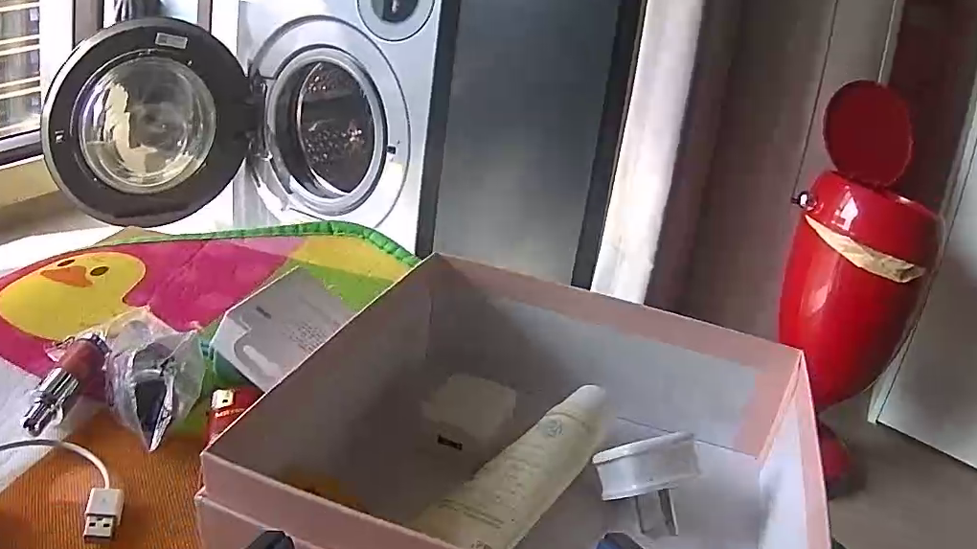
1. Imagine someone sliding the grey plug adapter over to the white charger cube at (465, 411). Right or left, in the image?
left
2. In terms of the image's left and right, which way does the cream tube go to reach the red bin at (858, 248)?
right
3. Moving the white charger cube at (465, 411) toward the red bin at (858, 248): up or down, as seen in the picture?
up
